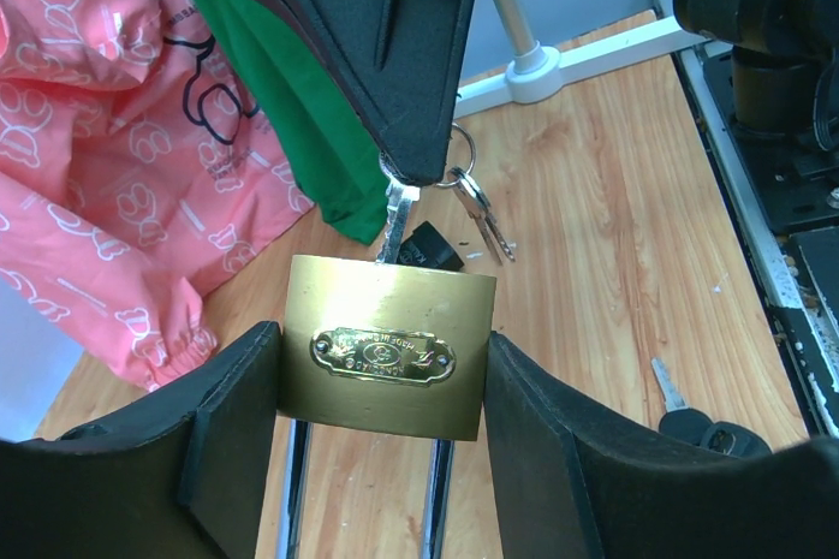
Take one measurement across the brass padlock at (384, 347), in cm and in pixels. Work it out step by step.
Real span ≈ 4.4 cm
Opposite edges: (375, 430), (394, 264)
Span in pixels = √((394 − 375)² + (430 − 264)²) = 167 px
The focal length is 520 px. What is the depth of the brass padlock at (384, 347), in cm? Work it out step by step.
Depth = focal length × real span ÷ span in pixels = 520 × 4.4 ÷ 167 = 13.7 cm
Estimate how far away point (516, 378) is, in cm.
10.5
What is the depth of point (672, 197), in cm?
37.0
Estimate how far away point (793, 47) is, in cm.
28.1
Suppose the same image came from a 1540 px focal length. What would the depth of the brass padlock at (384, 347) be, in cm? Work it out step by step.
Depth = focal length × real span ÷ span in pixels = 1540 × 4.4 ÷ 167 = 40.6 cm
